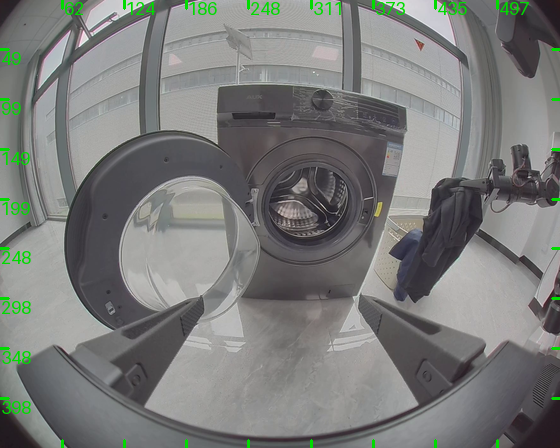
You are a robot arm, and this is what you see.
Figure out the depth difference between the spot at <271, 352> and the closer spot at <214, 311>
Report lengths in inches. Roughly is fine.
roughly 8in
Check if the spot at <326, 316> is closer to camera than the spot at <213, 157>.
no
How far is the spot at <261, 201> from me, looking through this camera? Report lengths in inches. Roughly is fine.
roughly 21in
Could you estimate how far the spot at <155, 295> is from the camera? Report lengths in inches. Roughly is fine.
roughly 10in
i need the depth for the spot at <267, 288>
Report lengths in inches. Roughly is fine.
roughly 27in
